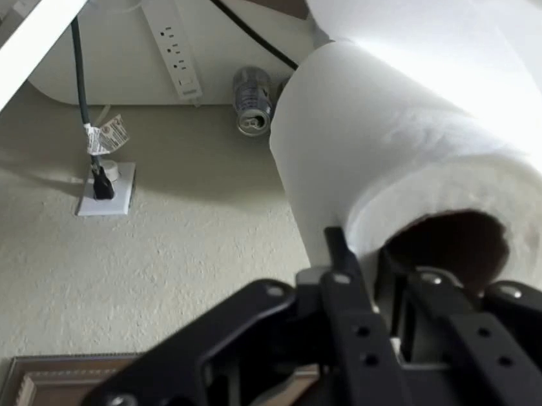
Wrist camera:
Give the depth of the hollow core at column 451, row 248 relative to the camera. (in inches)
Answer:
6.7
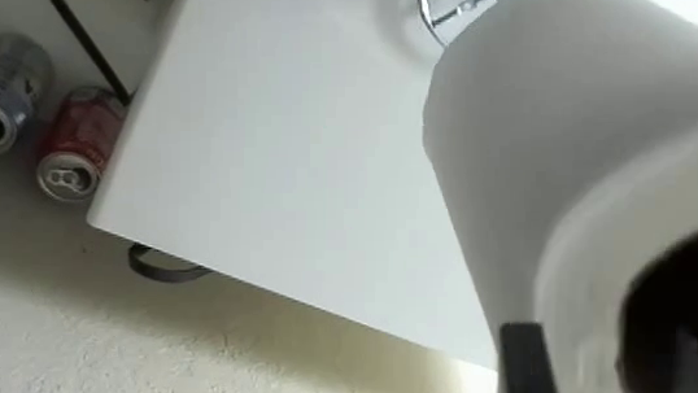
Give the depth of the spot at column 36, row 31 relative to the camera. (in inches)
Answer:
35.1
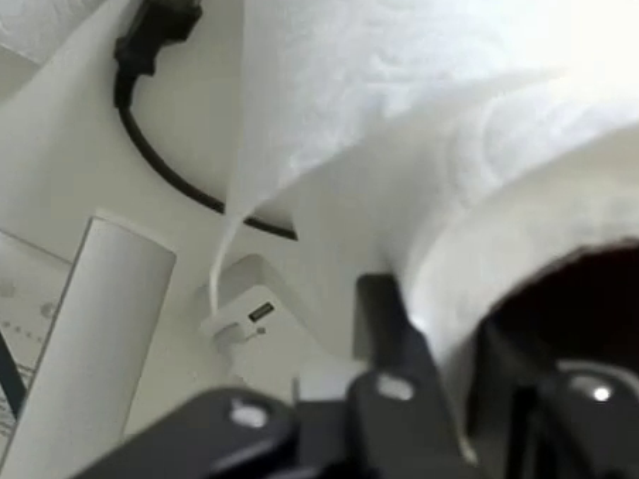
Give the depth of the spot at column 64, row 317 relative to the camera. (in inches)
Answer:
13.0
